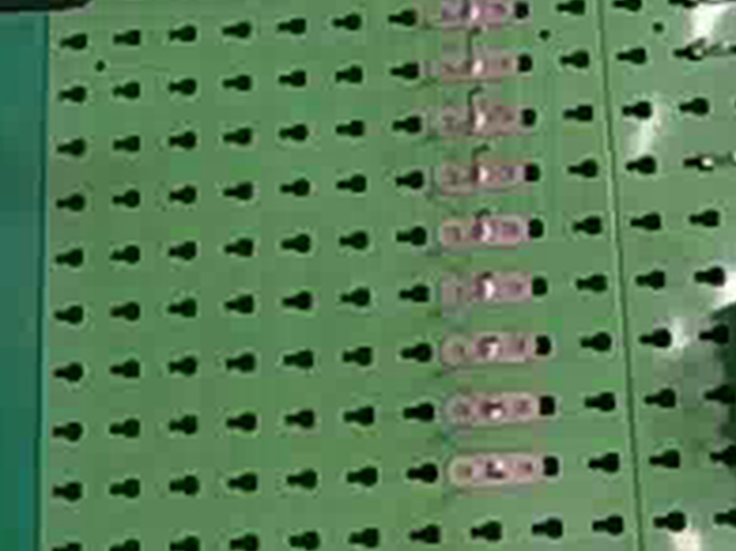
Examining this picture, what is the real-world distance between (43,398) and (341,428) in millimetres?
259

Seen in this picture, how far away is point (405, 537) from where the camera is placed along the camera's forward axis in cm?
65.8

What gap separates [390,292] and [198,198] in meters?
0.190

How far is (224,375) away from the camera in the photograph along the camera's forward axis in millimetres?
711

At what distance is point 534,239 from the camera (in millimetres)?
702

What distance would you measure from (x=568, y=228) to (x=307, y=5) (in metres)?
0.309

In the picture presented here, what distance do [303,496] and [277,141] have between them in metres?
0.306

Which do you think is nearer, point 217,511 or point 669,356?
point 669,356

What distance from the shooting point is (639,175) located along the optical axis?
67.7 cm

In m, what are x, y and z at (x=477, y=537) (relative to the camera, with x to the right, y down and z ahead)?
(0.091, 0.217, 0.657)

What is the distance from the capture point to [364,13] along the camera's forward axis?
74.9cm

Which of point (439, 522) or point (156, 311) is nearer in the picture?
point (439, 522)

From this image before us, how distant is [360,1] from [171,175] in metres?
0.227

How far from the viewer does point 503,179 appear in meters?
0.698

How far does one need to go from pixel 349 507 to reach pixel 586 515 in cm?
19.5

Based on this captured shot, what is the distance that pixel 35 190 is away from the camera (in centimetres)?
76.0

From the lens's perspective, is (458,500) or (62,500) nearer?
(458,500)

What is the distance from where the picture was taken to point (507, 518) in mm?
646

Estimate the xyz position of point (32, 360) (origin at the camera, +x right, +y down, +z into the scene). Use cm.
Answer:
(-27.9, 7.3, 73.3)

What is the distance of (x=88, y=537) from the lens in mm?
707

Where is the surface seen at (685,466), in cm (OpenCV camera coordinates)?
(25.7, 15.5, 62.6)
